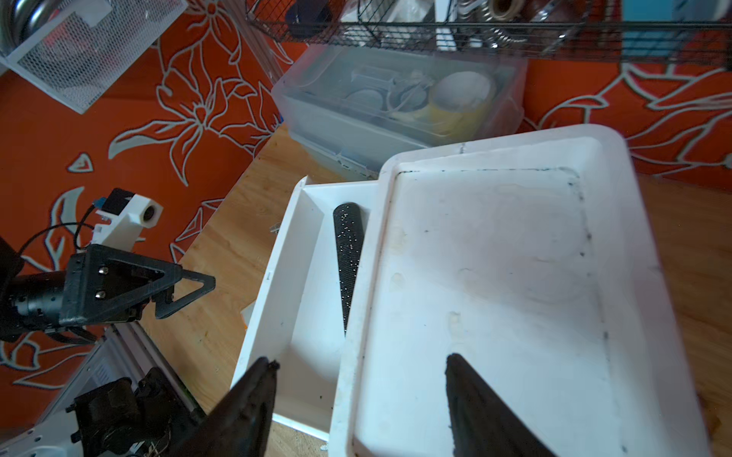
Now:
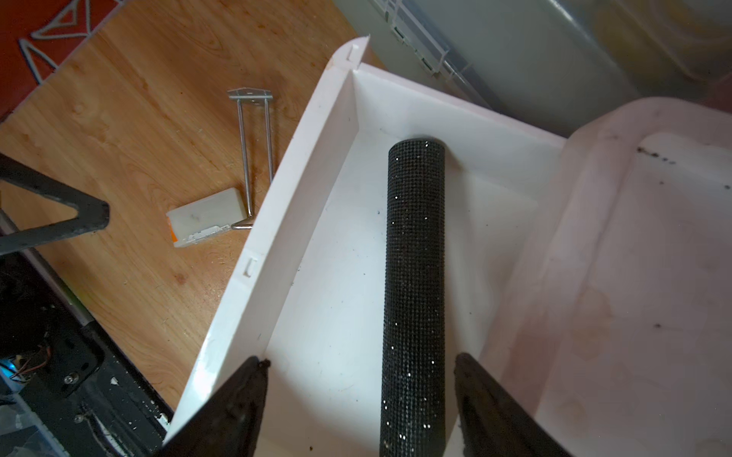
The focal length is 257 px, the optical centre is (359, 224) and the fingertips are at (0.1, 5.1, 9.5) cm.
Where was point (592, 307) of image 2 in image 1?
[397, 234]
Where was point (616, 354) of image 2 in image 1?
[411, 248]
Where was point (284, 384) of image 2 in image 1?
[302, 360]
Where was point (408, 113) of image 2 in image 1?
[338, 196]
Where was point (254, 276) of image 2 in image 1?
[270, 279]
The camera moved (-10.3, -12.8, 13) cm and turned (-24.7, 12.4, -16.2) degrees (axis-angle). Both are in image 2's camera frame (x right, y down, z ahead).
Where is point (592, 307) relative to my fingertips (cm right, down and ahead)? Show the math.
Match in image 1: (397, 234)
Lens distortion: small
Corrected for the turn = (397, 234) rotated by (24.7, -12.4, 16.2) degrees = (354, 122)
Shift in x = 354 − 592 = -238 px
Pixels from centre = 354 − 359 = -5 px
Depth = (focal length × move right − pixels from centre × move ahead) / shift = (257 × (-10.3) − (-5) × 13) / (-238) = (-2647.1 − (-65)) / (-238) = -2582.1 / (-238) = 10.8 cm
Right of the camera ≈ 9.9 cm
Down from the camera ≈ 3.3 cm
Offset = (right, down, depth) − fingertips = (9.9, 3.3, 10.8) − (0.1, 5.1, 9.5) = (9.8, -1.8, 1.3) cm
Between the fingers? no
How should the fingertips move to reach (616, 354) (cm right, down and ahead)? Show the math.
Match in image 1: (411, 248)
Lens distortion: small
Corrected for the turn = (411, 248) rotated by (24.7, -12.4, 16.2) degrees = (363, 142)
Shift in x = 363 − 616 = -253 px
Pixels from centre = 363 − 359 = 4 px
Depth = (focal length × move right − pixels from centre × move ahead) / shift = (257 × (-10.3) − 4 × 13) / (-253) = (-2647.1 − 52) / (-253) = -2699.1 / (-253) = 10.7 cm
Right of the camera ≈ 10.8 cm
Down from the camera ≈ 5.1 cm
Offset = (right, down, depth) − fingertips = (10.8, 5.1, 10.7) − (0.1, 5.1, 9.5) = (10.7, 0.0, 1.2) cm
Between the fingers? no
